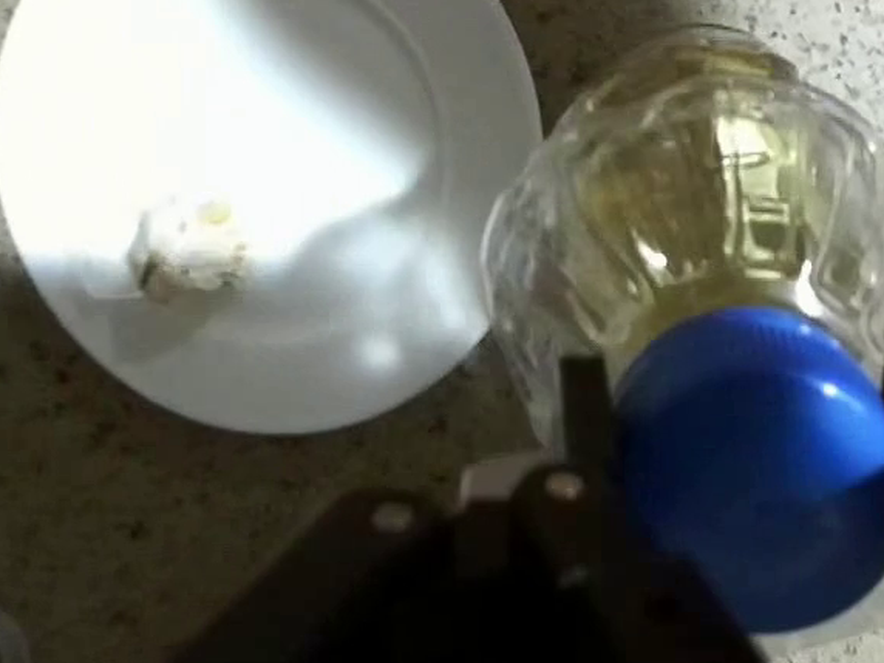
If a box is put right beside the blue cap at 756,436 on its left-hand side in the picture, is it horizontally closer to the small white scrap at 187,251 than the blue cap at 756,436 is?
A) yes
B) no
A
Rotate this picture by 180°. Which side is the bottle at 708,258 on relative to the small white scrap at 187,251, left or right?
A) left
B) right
A
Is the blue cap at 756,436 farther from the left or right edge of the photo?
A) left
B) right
A
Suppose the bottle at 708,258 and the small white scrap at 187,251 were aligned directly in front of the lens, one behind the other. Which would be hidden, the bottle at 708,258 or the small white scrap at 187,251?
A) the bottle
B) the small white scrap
B
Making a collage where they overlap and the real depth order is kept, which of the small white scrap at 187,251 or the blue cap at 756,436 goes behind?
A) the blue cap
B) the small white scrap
B
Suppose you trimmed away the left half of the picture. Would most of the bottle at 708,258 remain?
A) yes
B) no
A
